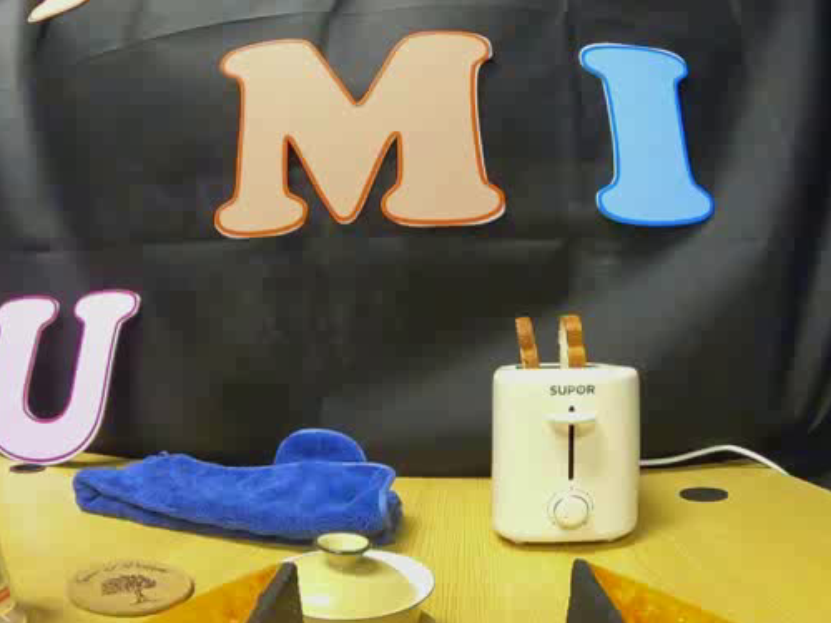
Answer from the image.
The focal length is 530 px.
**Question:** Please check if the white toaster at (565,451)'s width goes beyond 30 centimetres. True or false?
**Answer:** false

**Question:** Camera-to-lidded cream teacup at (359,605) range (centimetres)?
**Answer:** 22.7 centimetres

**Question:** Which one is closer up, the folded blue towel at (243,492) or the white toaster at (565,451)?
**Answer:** the white toaster

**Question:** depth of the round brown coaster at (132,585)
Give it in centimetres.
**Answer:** 31.3 centimetres

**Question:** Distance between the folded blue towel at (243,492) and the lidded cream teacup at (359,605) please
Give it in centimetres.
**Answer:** 31.6 centimetres

